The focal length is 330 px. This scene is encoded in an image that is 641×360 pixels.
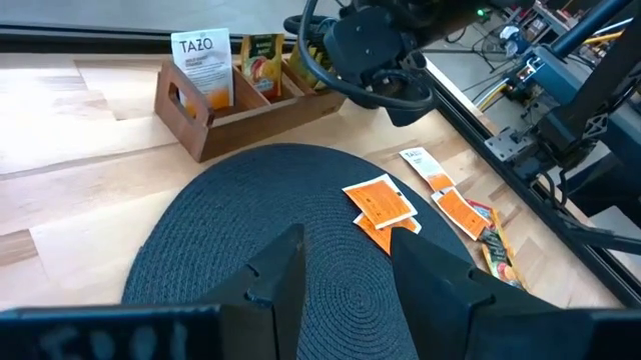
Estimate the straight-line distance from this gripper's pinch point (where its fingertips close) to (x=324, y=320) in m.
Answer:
0.191

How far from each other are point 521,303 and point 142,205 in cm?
27.5

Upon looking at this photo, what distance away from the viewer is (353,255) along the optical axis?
0.330 meters

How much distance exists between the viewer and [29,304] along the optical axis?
19.6 cm

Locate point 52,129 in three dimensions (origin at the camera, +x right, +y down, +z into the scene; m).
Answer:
(-0.226, -0.045, 0.268)

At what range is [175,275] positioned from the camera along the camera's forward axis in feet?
0.796

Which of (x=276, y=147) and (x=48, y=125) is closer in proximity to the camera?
(x=48, y=125)

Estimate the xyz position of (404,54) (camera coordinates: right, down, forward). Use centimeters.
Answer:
(7.3, -11.6, 29.2)

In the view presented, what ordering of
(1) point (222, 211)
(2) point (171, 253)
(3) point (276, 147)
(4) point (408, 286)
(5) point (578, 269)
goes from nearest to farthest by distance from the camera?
1. (4) point (408, 286)
2. (2) point (171, 253)
3. (1) point (222, 211)
4. (3) point (276, 147)
5. (5) point (578, 269)

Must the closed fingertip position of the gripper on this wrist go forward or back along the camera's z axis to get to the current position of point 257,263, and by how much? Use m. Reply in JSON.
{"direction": "back", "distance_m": 0.033}

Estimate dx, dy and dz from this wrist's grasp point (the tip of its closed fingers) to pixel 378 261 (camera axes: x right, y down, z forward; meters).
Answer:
(0.047, 0.063, 0.230)

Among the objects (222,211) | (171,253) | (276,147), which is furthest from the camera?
(276,147)

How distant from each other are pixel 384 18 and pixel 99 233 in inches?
11.38

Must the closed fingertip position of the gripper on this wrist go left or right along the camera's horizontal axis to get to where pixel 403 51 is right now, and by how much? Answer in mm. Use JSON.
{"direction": "right", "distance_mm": 62}

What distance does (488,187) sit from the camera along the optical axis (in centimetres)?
55.7

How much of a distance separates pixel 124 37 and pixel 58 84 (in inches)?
3.52

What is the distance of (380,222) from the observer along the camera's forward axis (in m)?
0.364

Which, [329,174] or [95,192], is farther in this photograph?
[329,174]

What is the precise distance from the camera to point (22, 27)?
0.976 ft

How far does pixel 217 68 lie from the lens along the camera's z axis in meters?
0.328

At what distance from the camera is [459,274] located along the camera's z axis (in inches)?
2.83

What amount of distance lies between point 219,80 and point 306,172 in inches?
5.29

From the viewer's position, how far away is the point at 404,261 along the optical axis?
0.305ft

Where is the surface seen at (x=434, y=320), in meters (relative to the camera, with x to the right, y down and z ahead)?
(0.026, 0.032, 0.076)

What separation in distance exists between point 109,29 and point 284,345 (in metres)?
0.404

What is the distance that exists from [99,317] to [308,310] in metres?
0.256

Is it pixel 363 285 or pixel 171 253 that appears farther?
pixel 363 285
